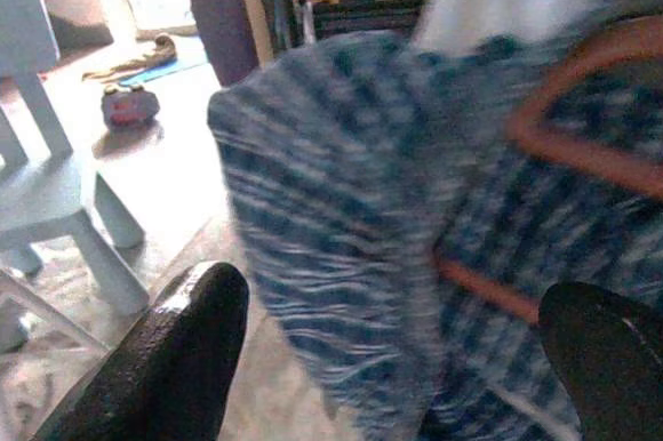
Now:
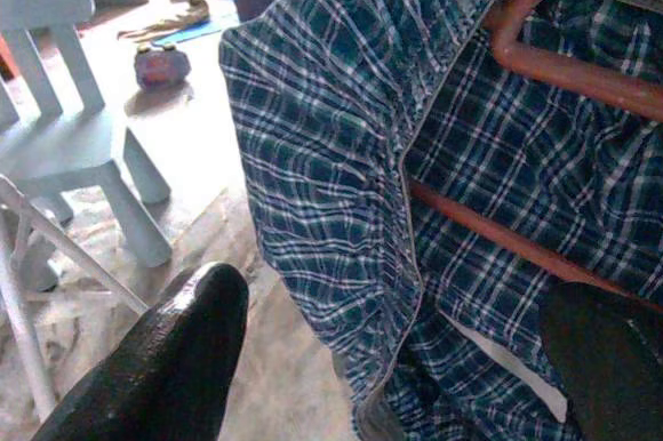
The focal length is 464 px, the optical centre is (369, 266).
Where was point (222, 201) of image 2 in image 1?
[200, 242]
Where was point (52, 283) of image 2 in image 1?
[20, 339]
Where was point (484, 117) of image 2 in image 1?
moved
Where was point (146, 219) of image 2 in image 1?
[120, 266]
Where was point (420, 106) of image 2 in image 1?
moved
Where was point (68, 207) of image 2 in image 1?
[35, 256]
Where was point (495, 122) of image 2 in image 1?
moved
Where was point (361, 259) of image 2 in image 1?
moved
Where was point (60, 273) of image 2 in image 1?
[29, 327]
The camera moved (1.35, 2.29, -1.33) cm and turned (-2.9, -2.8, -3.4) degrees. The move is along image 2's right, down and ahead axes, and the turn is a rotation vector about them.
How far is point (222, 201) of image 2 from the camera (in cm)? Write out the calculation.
In image 1: (200, 242)
Lens distortion: small
With the camera's turn undone = (200, 242) rotated by (2.9, 2.8, 3.4) degrees = (227, 210)
Parallax in y = 210 - 201 = 9 px, too small to triangulate
Estimated depth: about 114.7 cm
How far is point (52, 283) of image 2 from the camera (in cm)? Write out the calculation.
In image 1: (20, 339)
Lens distortion: small
With the camera's turn undone = (20, 339) rotated by (2.9, 2.8, 3.4) degrees = (53, 294)
Parallax in y = 294 - 283 = 11 px
Pixels from centre = 294 - 266 = 28 px
Depth = (focal length * move down - pixels from centre * move ahead) / parallax = (464 * 2.29 - 28 * (-1.33)) / 11 = (1062.56 - (-37.24)) / 11 = 1099.8 / 11 = 100.0 cm
